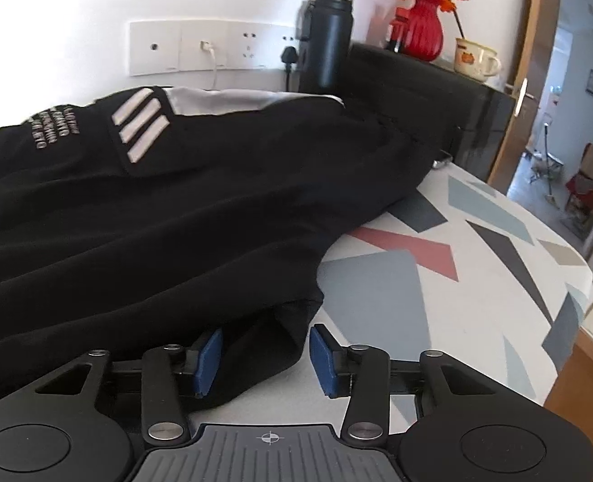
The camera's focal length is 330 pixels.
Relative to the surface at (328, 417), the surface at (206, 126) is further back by 16.9 cm.
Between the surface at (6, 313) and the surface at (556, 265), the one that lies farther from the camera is the surface at (556, 265).
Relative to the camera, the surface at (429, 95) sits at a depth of 55.3 cm.
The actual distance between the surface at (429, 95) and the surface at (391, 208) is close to 34.0 cm.
